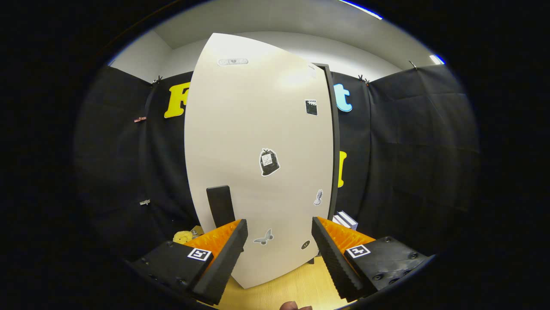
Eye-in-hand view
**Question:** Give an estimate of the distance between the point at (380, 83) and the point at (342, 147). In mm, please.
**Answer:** 830

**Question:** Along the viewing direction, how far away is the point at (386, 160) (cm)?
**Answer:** 92.6

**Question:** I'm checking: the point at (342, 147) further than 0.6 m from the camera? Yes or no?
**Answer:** Yes.

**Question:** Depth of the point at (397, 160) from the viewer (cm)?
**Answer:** 81.7

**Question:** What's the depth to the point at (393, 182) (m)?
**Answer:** 0.847

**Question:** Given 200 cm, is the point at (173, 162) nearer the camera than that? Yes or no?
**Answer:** Yes.

